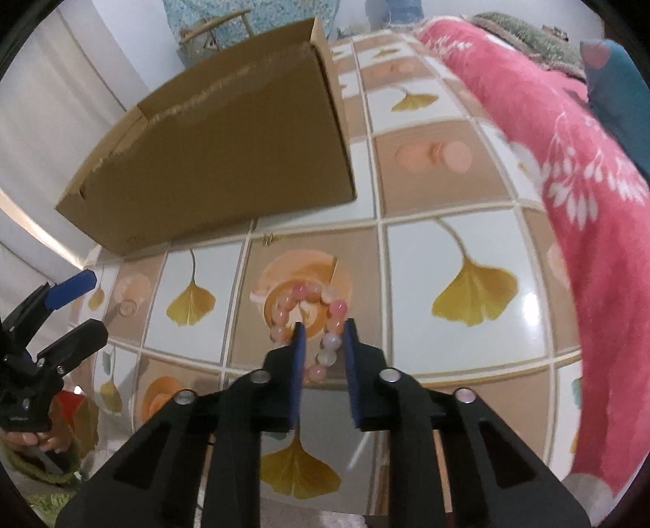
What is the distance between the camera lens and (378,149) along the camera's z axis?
0.619 feet

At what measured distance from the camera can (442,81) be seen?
20.0 cm

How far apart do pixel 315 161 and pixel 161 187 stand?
0.11 meters

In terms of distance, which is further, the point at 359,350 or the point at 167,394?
the point at 167,394

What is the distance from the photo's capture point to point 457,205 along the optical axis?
0.14m

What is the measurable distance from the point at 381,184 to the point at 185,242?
0.17 m

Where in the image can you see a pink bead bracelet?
(310, 321)

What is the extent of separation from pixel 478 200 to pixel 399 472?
0.15m

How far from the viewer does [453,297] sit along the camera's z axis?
12.0 centimetres

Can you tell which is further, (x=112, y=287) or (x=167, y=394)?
(x=112, y=287)

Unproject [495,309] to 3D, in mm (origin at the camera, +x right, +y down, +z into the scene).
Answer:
(91, 22, 108)

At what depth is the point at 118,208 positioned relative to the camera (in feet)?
0.52

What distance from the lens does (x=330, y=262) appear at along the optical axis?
0.510ft

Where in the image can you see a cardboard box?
[228,150]

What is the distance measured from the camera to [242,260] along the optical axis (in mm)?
176

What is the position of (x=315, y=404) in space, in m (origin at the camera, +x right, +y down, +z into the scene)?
(-0.003, 0.072, 0.119)

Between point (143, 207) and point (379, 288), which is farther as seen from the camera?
point (143, 207)

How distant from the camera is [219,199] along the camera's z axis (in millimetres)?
166

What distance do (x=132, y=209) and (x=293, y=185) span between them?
0.465 ft

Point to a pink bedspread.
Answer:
(569, 171)
